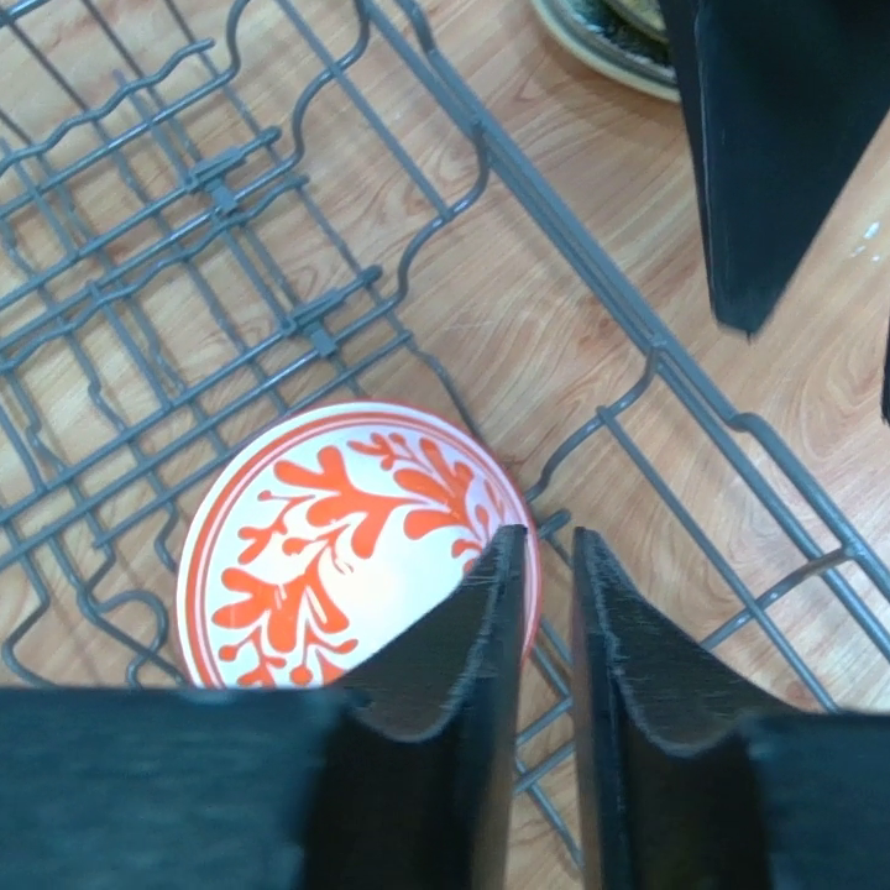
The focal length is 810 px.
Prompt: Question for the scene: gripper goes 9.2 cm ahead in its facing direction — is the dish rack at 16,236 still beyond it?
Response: Yes.

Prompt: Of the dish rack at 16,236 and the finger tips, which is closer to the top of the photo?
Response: The dish rack at 16,236.

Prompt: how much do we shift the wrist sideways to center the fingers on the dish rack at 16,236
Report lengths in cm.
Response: left 24.3

